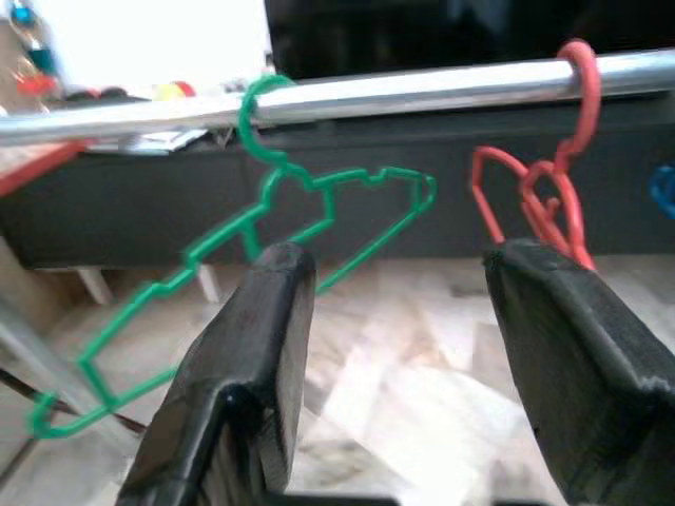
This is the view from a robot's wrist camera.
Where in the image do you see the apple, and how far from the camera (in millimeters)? I don't see the apple anywhere in the frame.
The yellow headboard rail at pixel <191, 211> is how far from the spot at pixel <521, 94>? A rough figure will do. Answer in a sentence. This photo doesn't show any yellow headboard rail.
How much distance separates the camera from the spot at pixel <498, 313>? A rough figure will do. Tell me briefly. Approximately 97 millimeters.
Find out if the rail at pixel <421, 94> is farther than 400 millimeters from the camera no
Find the depth of the spot at pixel <149, 143>. A rough figure will do. Tell me briefly. 925 millimeters.
